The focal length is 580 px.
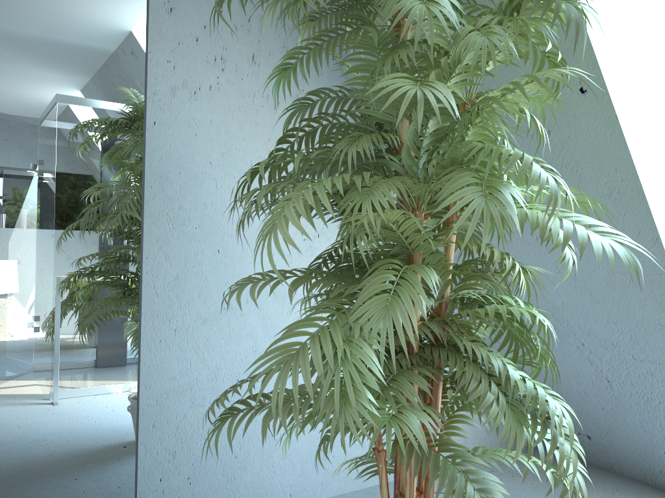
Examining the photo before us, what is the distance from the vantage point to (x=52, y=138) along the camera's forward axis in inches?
75.8

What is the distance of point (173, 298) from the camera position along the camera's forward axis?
214 cm

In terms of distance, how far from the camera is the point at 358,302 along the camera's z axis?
3.70 feet

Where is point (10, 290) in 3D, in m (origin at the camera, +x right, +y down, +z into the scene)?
(-1.04, 0.13, 1.86)

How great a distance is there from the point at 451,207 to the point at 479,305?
26cm

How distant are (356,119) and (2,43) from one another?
1.23 meters

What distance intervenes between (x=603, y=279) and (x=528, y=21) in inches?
51.3

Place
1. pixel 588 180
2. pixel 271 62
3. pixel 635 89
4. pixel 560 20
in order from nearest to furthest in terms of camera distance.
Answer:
1. pixel 560 20
2. pixel 635 89
3. pixel 588 180
4. pixel 271 62

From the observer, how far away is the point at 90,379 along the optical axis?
2.00 meters

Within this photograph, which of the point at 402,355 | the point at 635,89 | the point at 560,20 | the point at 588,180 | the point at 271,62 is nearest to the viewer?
the point at 560,20

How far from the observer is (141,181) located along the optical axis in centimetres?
209

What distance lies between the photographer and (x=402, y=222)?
4.07 ft

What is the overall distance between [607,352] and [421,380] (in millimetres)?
1564

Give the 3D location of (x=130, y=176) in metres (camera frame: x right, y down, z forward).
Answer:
(-0.72, -0.26, 2.07)

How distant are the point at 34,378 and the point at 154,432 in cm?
47

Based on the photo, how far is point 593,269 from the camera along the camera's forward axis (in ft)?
7.17

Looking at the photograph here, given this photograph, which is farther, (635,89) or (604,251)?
(604,251)

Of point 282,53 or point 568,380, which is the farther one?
point 568,380

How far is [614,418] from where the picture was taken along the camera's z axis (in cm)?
264

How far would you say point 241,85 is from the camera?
2.28 meters

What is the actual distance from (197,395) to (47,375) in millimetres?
531

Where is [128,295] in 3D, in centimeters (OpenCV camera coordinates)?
(-73, 17, 207)

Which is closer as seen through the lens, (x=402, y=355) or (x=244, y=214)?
(x=402, y=355)
